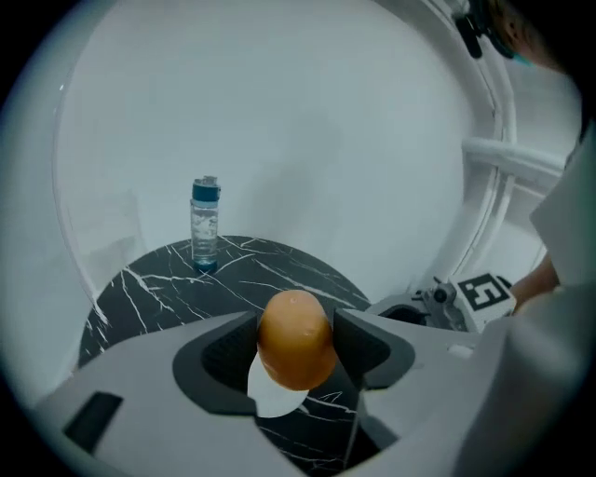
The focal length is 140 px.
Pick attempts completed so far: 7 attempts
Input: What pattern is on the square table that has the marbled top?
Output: The table is actually round, not square, and its dark top has white marble-like veins.
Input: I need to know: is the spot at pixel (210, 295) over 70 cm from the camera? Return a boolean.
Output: false
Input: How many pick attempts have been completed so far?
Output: 7 attempts
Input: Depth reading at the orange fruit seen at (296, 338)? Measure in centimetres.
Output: About 9.0 cm.
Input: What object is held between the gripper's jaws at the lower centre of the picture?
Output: It is a round orange object that looks like a fruit.
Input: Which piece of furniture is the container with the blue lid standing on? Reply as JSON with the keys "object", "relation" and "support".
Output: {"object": "clear bottle with a blue lid", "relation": "on", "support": "black table with white veins"}
